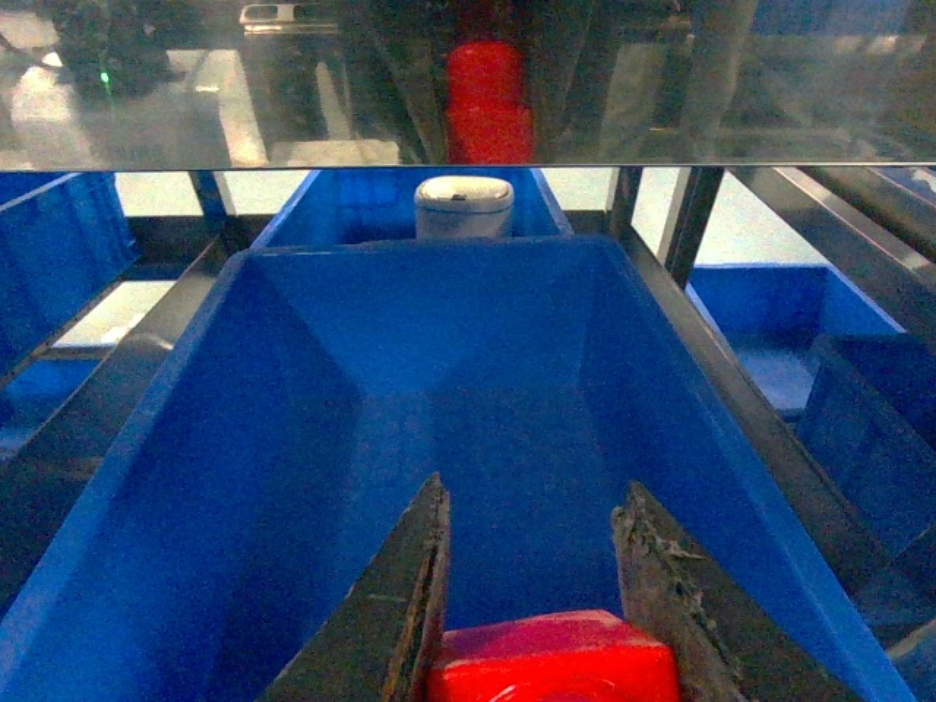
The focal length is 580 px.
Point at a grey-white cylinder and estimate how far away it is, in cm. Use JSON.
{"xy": [462, 205], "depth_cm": 77.8}
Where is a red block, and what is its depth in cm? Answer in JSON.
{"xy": [552, 661], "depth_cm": 7.2}
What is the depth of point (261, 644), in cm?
40.9
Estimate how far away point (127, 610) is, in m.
0.302
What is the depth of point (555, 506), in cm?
51.0
